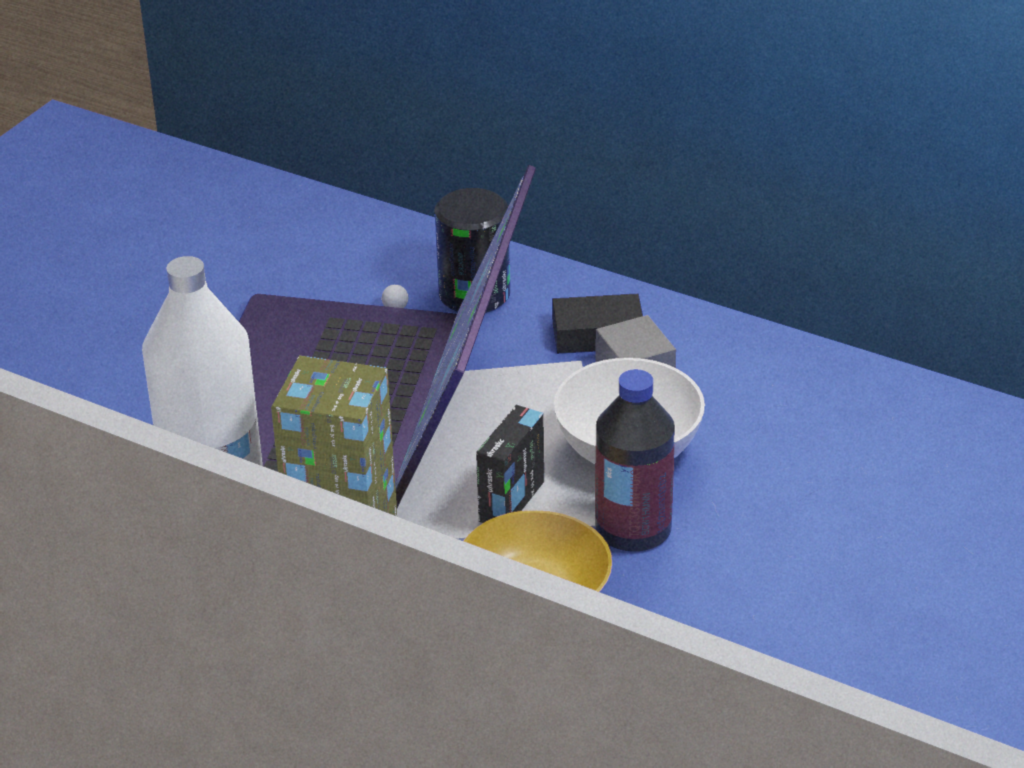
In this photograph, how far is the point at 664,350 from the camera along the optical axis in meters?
2.181

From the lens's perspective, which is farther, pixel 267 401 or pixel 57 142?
pixel 57 142

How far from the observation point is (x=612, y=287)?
7.696ft

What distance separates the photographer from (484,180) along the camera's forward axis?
2652 millimetres

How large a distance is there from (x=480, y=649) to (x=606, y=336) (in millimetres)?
806

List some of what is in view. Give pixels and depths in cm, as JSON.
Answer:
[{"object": "box", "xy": [510, 464], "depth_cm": 201.1}, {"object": "can", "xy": [468, 244], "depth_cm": 225.6}]

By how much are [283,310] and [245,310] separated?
0.039m

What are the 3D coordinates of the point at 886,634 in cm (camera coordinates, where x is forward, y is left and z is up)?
(193.6, -31.9, -21.3)

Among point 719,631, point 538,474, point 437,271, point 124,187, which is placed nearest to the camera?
point 719,631

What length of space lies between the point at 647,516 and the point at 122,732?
0.524m

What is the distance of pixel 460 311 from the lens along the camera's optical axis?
223.5 centimetres

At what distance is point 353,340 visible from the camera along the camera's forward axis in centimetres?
225.6

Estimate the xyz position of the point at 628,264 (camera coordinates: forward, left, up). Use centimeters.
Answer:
(260.9, -13.4, 13.7)

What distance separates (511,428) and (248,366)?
0.262 meters

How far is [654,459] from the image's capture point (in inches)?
77.19

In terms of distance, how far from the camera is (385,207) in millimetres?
2472

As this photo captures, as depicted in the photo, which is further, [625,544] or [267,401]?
[267,401]

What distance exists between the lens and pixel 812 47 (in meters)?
2.319
